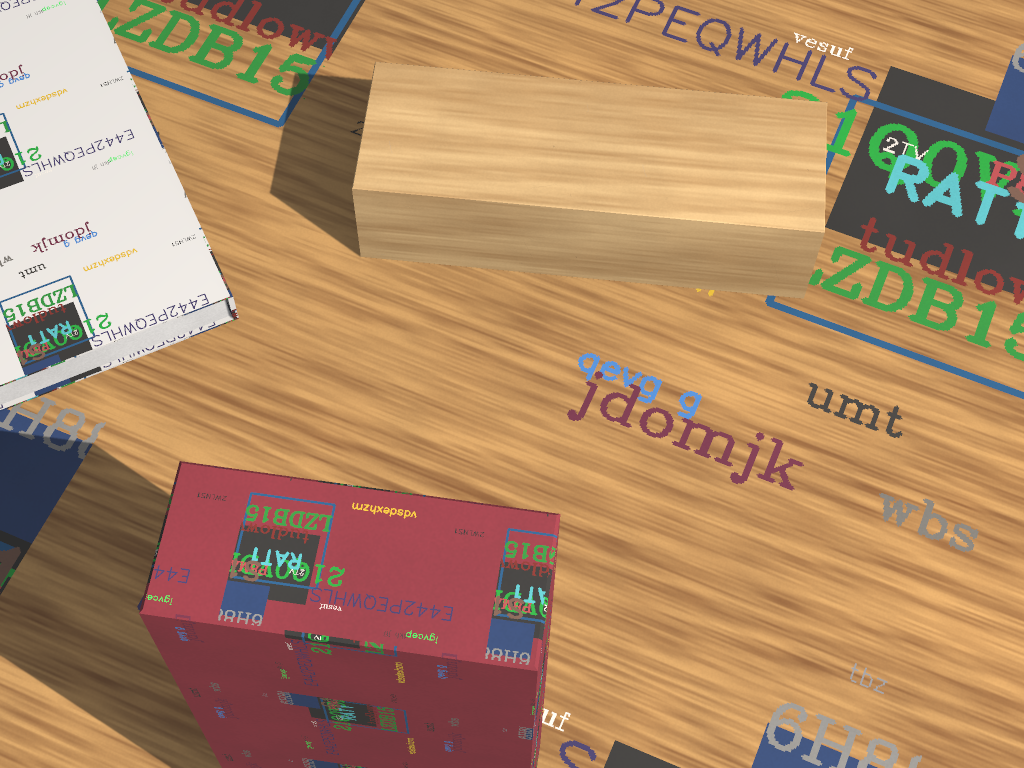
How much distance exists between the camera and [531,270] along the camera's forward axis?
0.62 m

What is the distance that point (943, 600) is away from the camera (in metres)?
0.57

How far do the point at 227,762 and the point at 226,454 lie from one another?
0.483ft

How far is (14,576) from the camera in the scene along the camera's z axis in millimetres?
566

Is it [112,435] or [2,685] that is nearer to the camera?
[2,685]

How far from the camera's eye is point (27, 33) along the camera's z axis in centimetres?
65.6

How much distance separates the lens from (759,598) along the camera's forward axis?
56.5cm

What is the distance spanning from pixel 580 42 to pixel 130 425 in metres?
0.24

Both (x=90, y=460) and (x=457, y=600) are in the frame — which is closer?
(x=457, y=600)

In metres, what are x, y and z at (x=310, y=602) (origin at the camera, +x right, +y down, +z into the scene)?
(-0.044, 0.048, 0.364)

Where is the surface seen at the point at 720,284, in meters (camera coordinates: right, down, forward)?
(0.077, -0.037, 0.618)

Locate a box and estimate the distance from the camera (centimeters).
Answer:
(353, 622), 36.2 centimeters

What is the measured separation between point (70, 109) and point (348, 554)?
33.2cm

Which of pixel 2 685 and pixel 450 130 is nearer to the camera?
pixel 2 685

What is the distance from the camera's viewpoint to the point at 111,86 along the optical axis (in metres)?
0.64

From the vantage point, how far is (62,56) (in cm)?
65.1

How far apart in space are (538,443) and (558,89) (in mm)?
130

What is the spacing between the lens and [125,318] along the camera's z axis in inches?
23.44
